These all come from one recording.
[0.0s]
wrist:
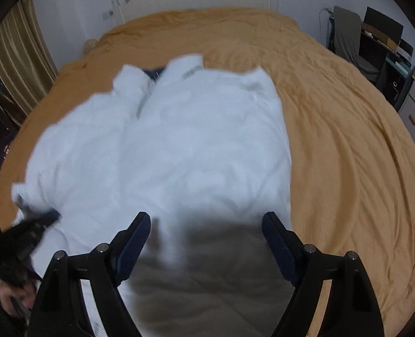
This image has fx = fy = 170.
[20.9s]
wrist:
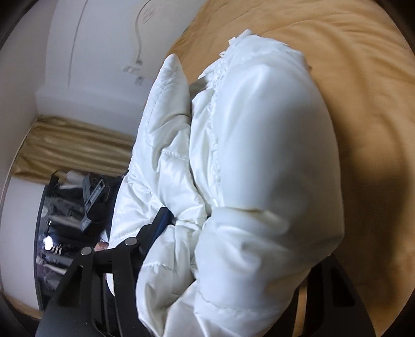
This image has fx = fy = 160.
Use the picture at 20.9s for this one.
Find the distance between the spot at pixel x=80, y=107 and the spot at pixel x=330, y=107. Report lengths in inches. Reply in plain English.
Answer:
It comes to 93.9 inches.
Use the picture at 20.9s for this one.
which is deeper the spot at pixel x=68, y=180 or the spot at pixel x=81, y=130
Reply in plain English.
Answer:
The more distant is the spot at pixel x=81, y=130.
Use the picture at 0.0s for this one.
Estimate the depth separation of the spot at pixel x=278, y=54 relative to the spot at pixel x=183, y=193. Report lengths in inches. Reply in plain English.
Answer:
Looks like 11.0 inches.
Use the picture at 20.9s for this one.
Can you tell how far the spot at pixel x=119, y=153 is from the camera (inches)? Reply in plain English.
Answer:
77.0 inches.
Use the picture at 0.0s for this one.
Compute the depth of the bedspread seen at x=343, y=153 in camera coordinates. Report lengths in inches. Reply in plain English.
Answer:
7.8 inches.
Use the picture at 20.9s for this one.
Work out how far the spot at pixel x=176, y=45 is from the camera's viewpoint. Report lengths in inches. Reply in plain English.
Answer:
Its depth is about 43.1 inches.
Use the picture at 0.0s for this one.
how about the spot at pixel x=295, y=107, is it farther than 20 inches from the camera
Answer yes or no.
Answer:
No
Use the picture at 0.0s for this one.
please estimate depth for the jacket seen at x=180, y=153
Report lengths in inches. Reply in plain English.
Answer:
About 6.5 inches from the camera.
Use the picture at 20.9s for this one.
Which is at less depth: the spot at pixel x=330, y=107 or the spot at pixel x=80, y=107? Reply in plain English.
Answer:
The spot at pixel x=330, y=107, I think.
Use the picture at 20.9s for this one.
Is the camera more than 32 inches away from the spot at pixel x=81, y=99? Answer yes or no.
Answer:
Yes
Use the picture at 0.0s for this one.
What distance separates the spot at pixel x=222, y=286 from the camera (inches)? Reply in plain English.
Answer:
Close to 4.6 inches.
